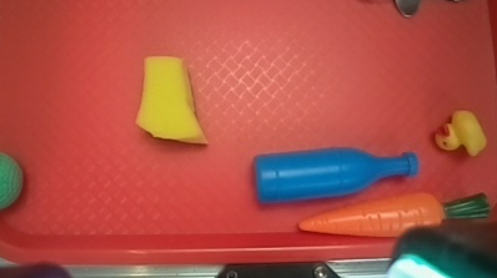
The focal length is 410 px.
[request] Determine the physical width of the bottle at (x=325, y=173). Measure in centimetres.
[reply] 3.0
[request] what is distance of the carrot at (x=375, y=213) to the camera
Measure in centimetres.
[reply] 26.2
[request] What length does the bottle at (x=325, y=173) have (centimetres)?
[reply] 10.8
[request] Camera-to-bottle at (x=325, y=173) range (centimetres)?
[reply] 25.7
